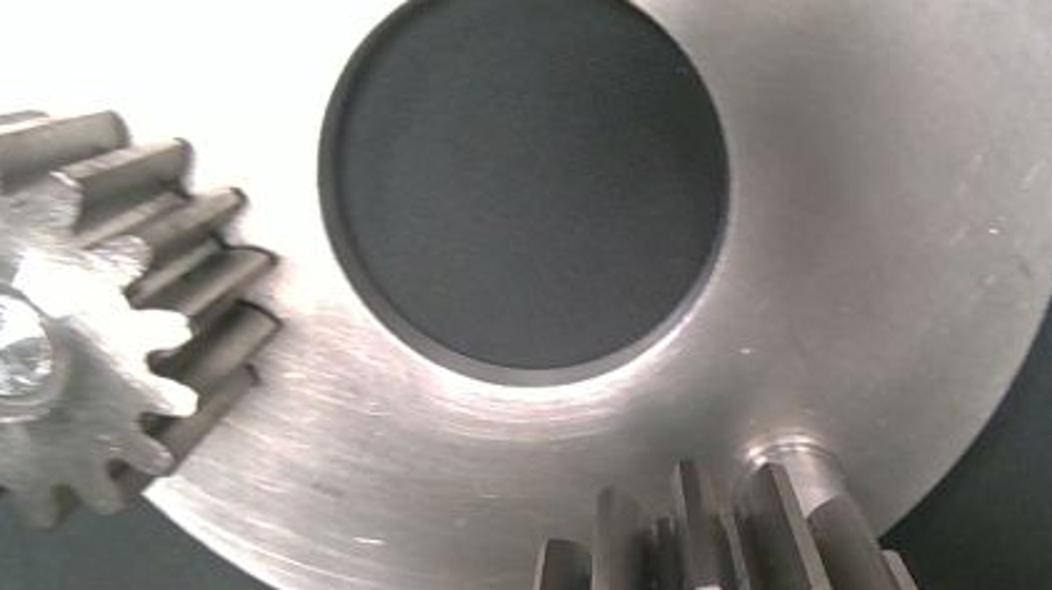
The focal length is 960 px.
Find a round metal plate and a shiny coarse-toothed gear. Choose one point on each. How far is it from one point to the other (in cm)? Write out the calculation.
Round metal plate: pixel (883, 28), depth ~ 11.4 cm
Shiny coarse-toothed gear: pixel (43, 328), depth ~ 9.8 cm
Difference across the image ~ 9.8 cm
Depth difference = 11.4 - 9.8 = 1.6 cm
Distance = sqrt(difference across the image**2 + depth difference**2) = sqrt(9.8**2 + 1.6**2) = 9.9 cm
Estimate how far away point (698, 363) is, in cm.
13.0
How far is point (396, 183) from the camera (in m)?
0.125
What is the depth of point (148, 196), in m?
0.109
